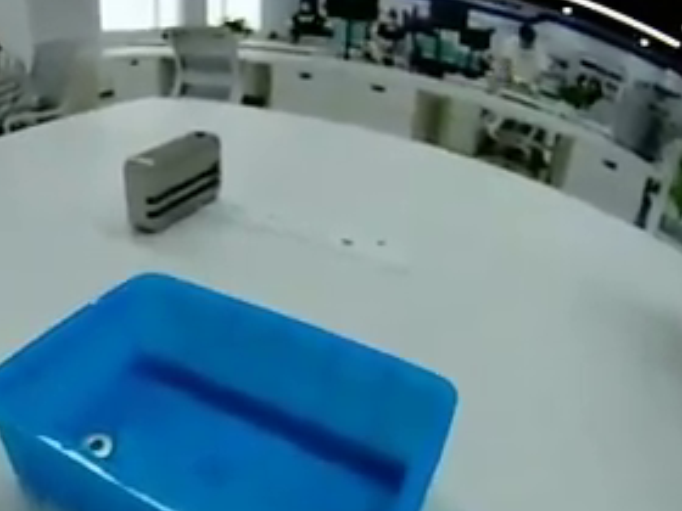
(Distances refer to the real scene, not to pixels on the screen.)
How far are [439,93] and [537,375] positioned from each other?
8.280 ft

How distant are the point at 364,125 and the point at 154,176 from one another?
2291mm

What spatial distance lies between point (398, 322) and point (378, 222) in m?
0.185

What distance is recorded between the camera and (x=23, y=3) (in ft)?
9.893

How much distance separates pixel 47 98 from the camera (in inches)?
80.61

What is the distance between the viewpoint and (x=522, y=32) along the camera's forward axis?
4.715 metres

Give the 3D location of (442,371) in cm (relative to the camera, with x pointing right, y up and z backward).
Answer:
(6.5, -6.8, -31.4)

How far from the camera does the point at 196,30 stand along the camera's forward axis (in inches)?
107.06

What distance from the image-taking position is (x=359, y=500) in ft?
0.684

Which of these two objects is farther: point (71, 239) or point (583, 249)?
point (583, 249)

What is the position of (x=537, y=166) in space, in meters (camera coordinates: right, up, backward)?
(1.727, 0.837, -4.231)

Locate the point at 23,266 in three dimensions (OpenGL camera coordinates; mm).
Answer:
(-242, 1, -346)

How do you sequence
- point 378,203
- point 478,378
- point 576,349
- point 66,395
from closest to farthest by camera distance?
point 66,395
point 478,378
point 576,349
point 378,203

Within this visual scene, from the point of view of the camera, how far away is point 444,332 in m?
0.356

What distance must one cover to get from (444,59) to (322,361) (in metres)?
5.445

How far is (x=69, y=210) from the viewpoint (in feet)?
1.495

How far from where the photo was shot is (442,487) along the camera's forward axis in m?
0.228

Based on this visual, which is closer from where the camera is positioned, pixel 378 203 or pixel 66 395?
pixel 66 395

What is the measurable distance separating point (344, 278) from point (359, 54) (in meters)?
5.410

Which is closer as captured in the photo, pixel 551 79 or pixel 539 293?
pixel 539 293

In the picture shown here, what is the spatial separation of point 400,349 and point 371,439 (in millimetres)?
103

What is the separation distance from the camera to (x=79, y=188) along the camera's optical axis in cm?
51.2

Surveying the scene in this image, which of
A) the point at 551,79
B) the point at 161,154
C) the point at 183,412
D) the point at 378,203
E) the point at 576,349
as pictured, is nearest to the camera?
the point at 183,412
